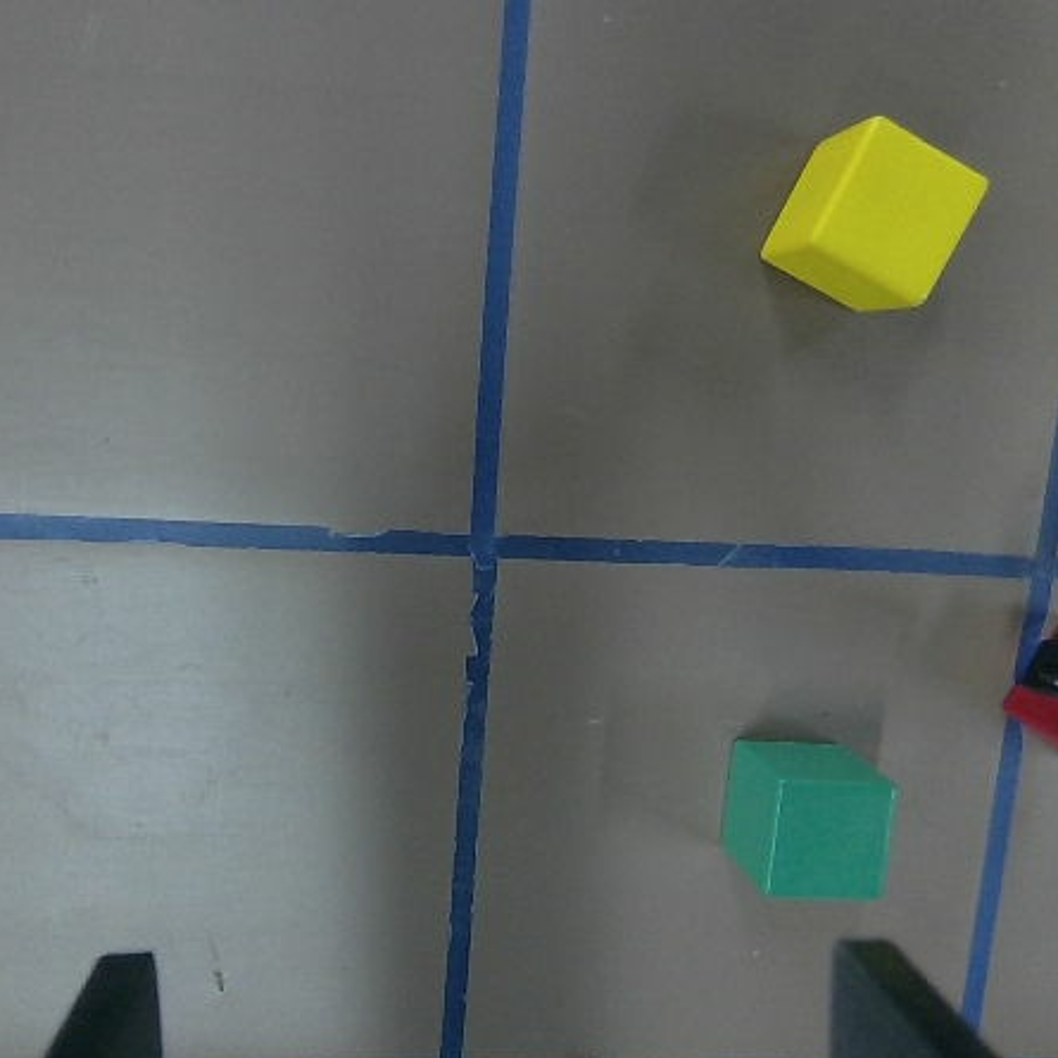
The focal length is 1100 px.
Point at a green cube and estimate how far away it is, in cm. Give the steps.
Position in the image: (809, 809)
Edge pixels: (726, 815), (890, 827)
Apparent span = √((890 - 726)² + (827 - 815)²) = 164 px
Physical span ≈ 6.5 cm
Distance = focal length · physical span / apparent span = 1100 · 6.5 / 164 = 43.6 cm
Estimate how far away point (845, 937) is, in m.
0.497
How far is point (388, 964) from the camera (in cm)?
48.2
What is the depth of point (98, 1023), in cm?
12.6
